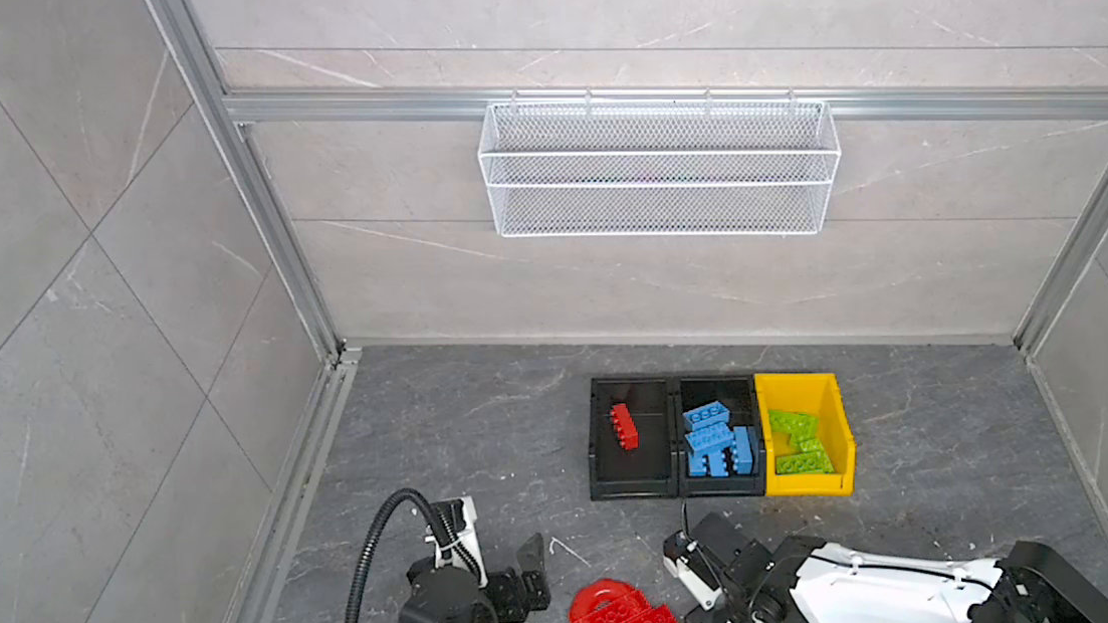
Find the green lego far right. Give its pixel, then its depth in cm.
(796, 428), 109.4 cm
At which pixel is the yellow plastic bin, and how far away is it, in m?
(808, 432), 1.106 m
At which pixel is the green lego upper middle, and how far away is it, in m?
(807, 457), 1.055 m
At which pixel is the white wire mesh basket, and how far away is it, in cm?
(535, 181), 95.6 cm
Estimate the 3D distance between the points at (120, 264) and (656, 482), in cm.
66.7
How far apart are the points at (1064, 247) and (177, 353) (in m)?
1.238
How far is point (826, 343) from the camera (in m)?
1.240
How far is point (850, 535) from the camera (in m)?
1.008
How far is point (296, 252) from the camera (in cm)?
110.7
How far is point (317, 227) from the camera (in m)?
1.094
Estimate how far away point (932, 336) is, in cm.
127.3
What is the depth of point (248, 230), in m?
1.047
